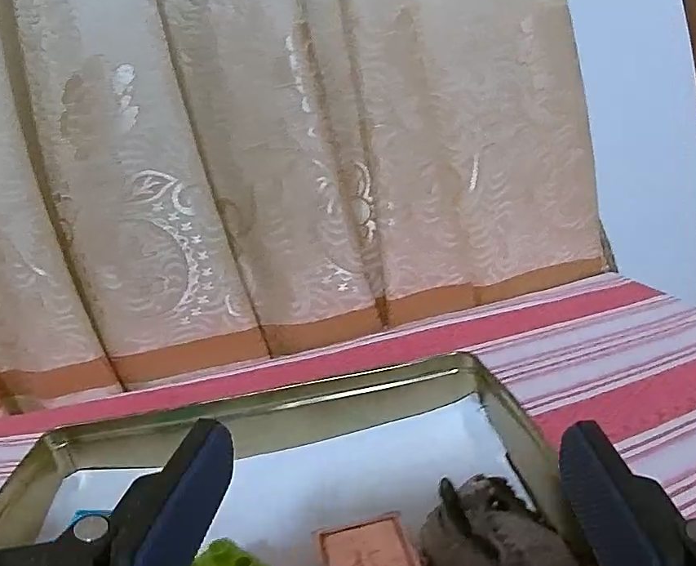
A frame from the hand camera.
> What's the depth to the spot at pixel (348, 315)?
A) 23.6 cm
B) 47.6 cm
B
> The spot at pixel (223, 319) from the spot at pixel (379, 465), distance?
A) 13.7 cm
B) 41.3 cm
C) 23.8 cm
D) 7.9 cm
C
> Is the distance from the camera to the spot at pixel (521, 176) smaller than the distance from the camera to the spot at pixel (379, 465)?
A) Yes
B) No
B
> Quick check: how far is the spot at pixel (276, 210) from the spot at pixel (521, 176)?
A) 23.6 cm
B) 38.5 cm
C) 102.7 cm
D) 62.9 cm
A
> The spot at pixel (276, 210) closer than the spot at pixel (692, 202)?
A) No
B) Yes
B
